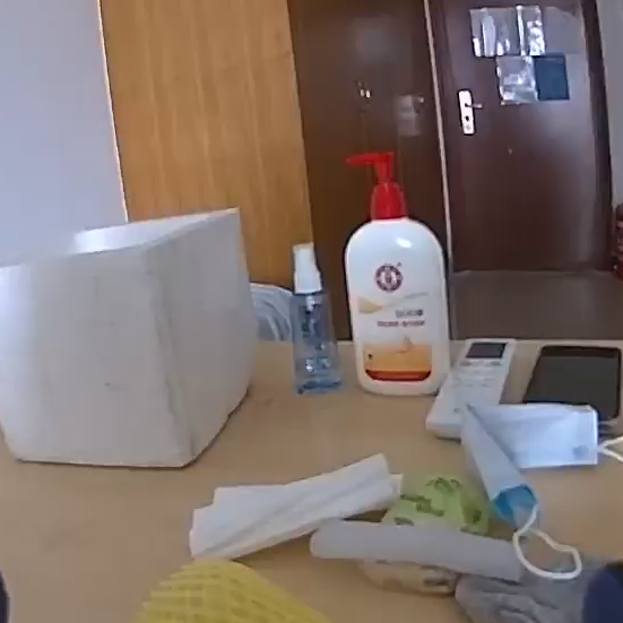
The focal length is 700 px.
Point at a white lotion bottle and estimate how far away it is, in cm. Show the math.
Pixel: (395, 256)
Edges: (388, 151), (403, 395)
Span in pixels = sqrt((403 - 388)**2 + (395 - 151)**2) = 244 px
Real span ~ 19.8 cm
Depth = focal length * real span / span in pixels = 700 * 19.8 / 244 = 56.8 cm
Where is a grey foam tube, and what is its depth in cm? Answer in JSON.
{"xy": [439, 546], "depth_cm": 32.6}
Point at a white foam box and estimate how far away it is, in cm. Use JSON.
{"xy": [119, 343], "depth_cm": 46.7}
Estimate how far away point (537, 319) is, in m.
3.22
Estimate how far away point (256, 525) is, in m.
0.37
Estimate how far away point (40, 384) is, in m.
0.50
